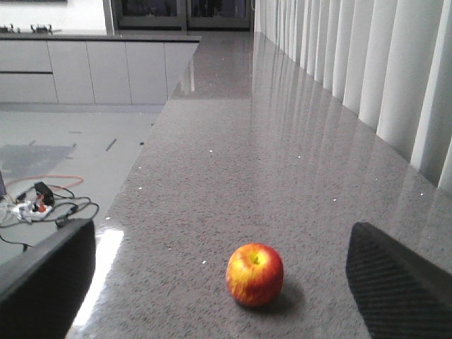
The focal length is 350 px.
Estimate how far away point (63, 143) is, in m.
3.116
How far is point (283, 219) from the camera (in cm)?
61.5
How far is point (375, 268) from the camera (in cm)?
10.2
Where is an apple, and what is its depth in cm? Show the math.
Pixel: (255, 272)
Endpoints: (254, 243), (254, 306)
Size in the image = 306 - 243 = 63 px
Actual size ≈ 7.5 cm
Depth = focal length * actual size / size in the image = 350 * 7.5 / 63 = 41.7 cm
